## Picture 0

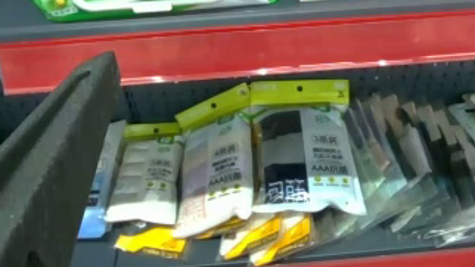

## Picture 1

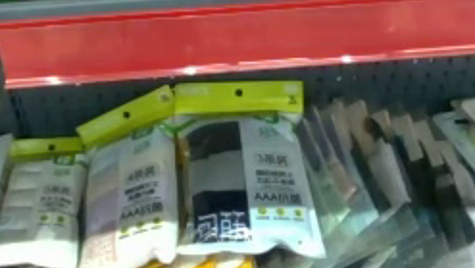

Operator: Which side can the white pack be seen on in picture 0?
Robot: Left
